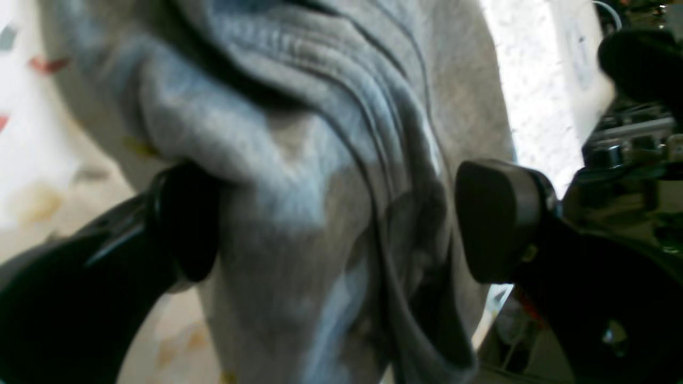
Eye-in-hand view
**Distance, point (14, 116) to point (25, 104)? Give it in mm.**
About 4 mm apart.

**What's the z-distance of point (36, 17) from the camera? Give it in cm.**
Close to 7.3 cm.

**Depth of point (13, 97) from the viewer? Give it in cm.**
It's 7.0 cm away.

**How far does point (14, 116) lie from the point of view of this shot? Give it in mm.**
About 70 mm from the camera.

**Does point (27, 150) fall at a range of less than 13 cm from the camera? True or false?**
true

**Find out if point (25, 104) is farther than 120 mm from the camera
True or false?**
false

